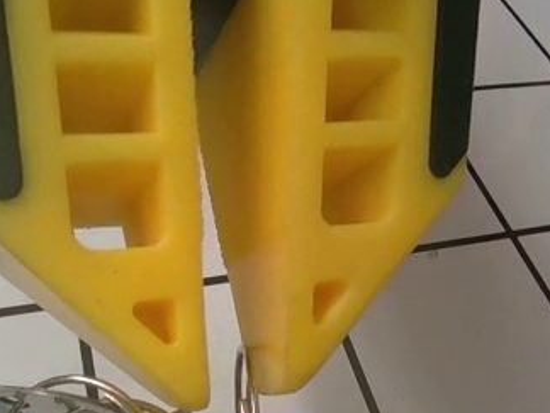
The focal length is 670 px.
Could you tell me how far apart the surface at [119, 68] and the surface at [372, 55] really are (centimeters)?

3.2 centimeters

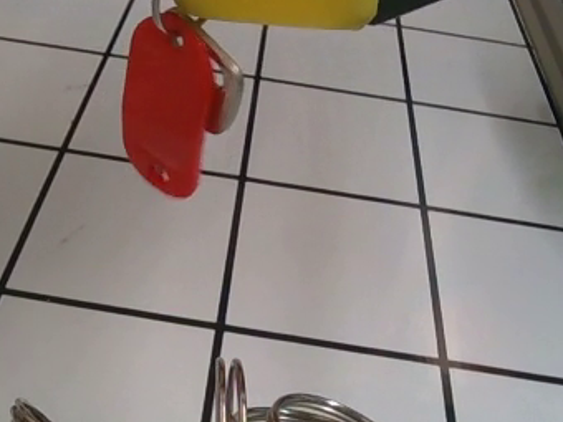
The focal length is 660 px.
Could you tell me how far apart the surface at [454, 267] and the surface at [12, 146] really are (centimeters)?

24.3 centimeters

